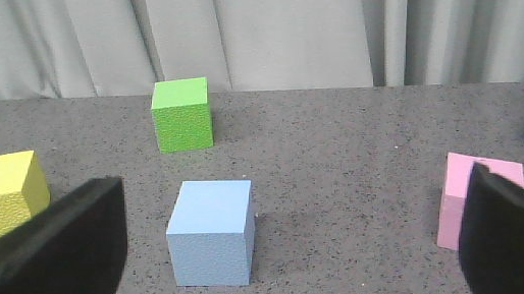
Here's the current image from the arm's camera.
depth of the pink cube at (459, 164)
Answer in inches. No need to be exact. Leave out the unit. 17
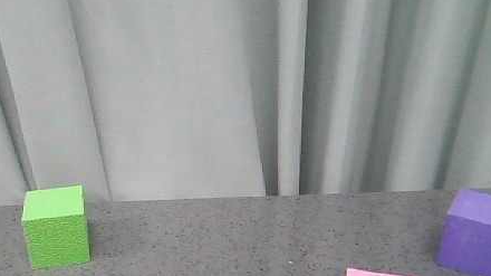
depth of the green cube
Answer in inches. No need to be exact. Leave out the unit. 21
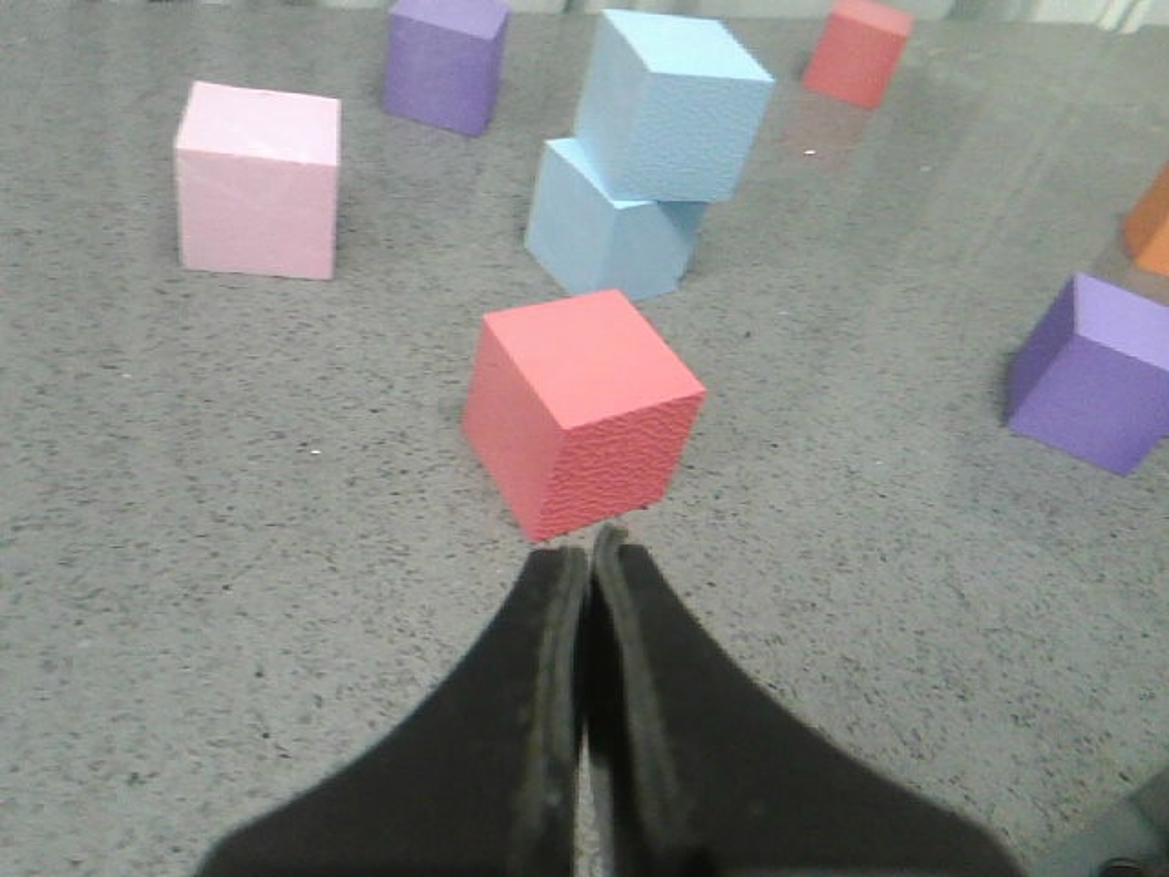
depth of the pink cube at (581, 402)
Answer in inches. No need to be exact. Leave out the unit. 12
